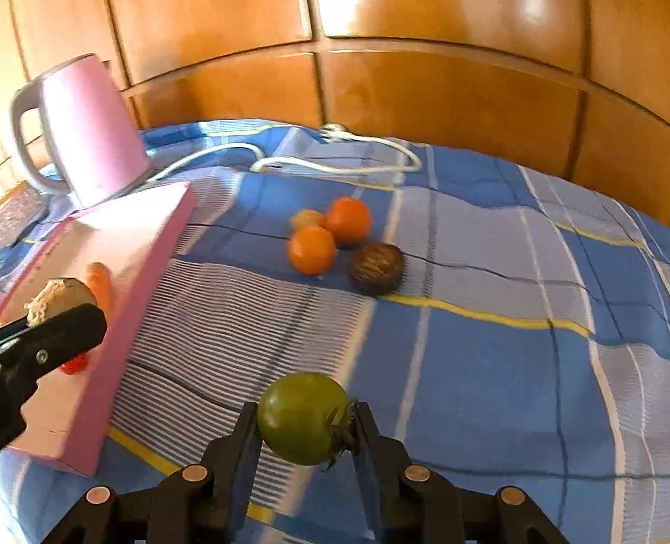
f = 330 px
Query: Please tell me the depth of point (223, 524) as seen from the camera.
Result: Approximately 0.052 metres.
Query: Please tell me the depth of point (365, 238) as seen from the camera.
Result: Approximately 0.264 metres.
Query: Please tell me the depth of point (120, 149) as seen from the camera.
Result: Approximately 0.363 metres.
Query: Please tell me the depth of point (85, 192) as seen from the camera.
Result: Approximately 0.354 metres.
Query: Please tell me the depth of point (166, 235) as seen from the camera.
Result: Approximately 0.251 metres.
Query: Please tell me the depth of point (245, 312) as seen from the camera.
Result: Approximately 0.209 metres.
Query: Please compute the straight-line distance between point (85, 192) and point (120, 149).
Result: Somewhere around 0.079 metres.
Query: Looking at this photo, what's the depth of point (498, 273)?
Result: I'd estimate 0.230 metres.
